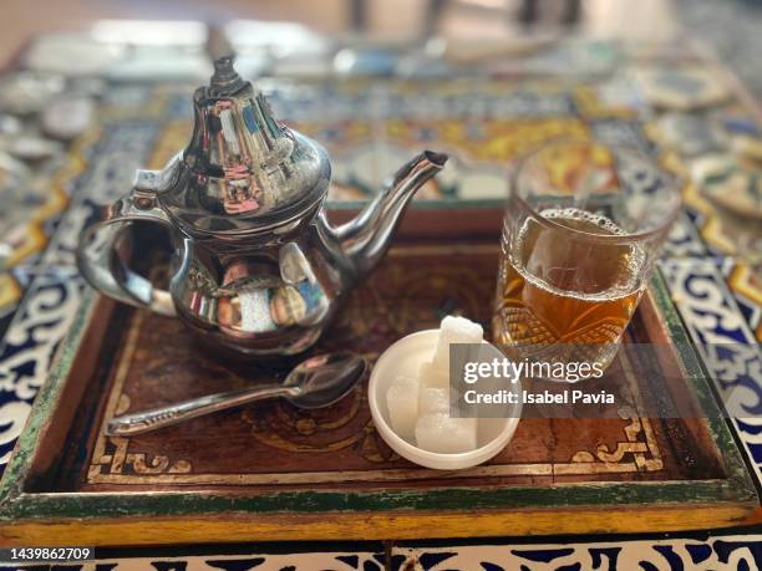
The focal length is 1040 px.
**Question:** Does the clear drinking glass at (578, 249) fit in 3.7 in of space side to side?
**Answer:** Yes.

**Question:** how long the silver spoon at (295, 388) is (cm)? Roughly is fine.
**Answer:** 12

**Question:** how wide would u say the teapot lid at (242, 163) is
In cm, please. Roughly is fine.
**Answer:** 6

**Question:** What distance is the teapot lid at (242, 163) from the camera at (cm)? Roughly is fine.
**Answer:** 42

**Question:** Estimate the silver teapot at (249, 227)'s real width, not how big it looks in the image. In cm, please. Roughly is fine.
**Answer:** 16

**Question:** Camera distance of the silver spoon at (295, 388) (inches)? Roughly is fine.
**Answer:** 18

